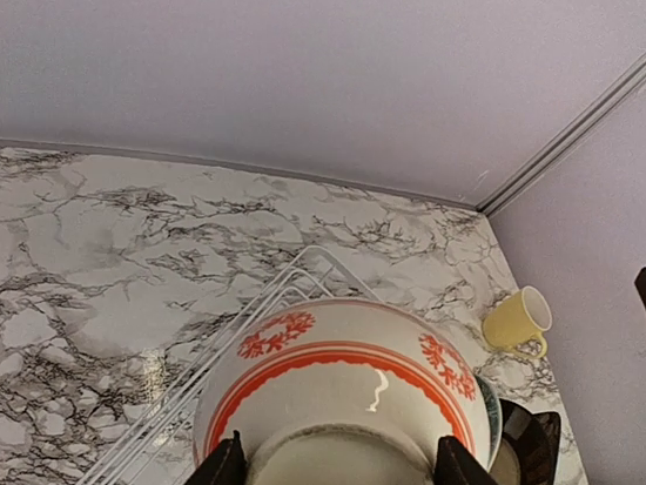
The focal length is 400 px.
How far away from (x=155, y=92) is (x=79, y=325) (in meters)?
0.290

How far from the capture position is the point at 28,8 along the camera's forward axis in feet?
0.957

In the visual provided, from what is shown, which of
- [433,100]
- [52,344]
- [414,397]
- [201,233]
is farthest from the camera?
[433,100]

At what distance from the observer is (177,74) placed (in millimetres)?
432

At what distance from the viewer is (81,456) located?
27.8 centimetres

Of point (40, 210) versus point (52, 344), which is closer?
point (52, 344)

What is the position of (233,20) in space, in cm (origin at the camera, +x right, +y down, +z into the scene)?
(-10.2, -24.9, 39.2)

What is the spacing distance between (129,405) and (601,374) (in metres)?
0.791

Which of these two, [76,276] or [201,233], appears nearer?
[76,276]

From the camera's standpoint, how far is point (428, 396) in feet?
0.342

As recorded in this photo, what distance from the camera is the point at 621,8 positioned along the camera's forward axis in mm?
440

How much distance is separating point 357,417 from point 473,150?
0.699m

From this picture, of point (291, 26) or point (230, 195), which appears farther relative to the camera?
point (230, 195)

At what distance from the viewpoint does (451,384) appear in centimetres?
11.2

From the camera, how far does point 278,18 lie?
1.327ft

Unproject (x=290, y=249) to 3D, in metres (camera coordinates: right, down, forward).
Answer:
(-0.043, 0.009, 0.532)

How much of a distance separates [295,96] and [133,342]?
14.39 inches

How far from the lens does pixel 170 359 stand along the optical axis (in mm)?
375

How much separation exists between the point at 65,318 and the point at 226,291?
7.35 inches

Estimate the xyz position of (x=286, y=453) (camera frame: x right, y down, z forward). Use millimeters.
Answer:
(-9, 50, 85)

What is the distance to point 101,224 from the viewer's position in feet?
1.365

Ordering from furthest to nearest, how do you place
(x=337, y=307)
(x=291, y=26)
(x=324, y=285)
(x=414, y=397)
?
(x=324, y=285) → (x=291, y=26) → (x=337, y=307) → (x=414, y=397)

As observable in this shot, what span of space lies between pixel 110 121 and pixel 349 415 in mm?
504
